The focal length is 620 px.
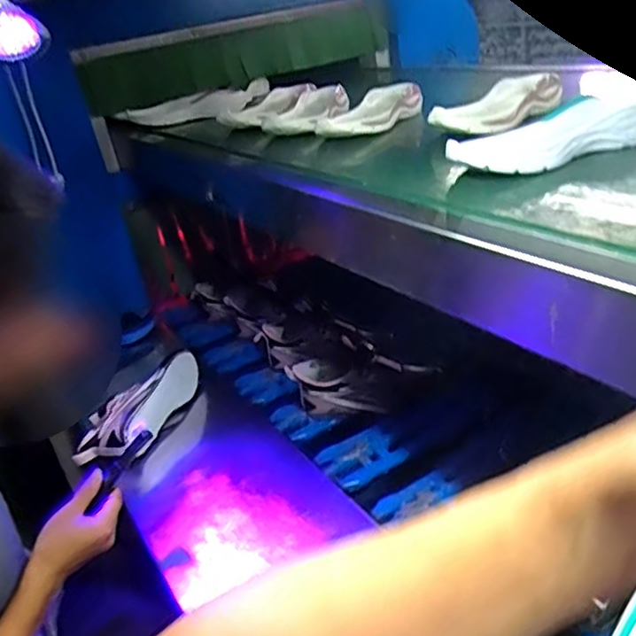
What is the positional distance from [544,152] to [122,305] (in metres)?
1.03

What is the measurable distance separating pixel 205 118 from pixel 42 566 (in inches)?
36.95

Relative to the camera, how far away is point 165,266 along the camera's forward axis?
1.52 metres

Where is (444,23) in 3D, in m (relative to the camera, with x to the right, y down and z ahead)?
(0.323, -0.754, 1.593)

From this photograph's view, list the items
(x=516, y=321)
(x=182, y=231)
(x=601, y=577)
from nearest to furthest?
(x=601, y=577), (x=516, y=321), (x=182, y=231)

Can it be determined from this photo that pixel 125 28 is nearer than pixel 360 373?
No

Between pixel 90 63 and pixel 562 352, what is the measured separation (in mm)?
1105

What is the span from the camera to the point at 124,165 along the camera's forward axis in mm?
1321

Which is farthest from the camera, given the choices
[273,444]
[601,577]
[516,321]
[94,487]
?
[273,444]

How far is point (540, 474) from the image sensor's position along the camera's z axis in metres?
0.27

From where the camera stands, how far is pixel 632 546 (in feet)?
0.82

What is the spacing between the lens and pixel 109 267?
132.9cm

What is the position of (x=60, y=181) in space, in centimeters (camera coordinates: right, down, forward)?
(-47.6, -25.3, 115.1)

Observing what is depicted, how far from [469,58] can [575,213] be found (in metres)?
1.38

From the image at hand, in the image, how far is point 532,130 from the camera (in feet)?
2.27

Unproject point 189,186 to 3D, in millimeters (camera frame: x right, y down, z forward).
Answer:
(-295, -301, 1423)

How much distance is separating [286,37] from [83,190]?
594 mm

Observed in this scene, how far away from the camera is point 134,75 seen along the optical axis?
1.27 meters

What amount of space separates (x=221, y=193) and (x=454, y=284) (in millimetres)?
1047

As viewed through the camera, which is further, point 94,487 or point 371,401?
point 371,401

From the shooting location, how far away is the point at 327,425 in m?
0.99

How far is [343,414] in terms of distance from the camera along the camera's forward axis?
0.99m

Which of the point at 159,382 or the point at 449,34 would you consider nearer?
the point at 159,382
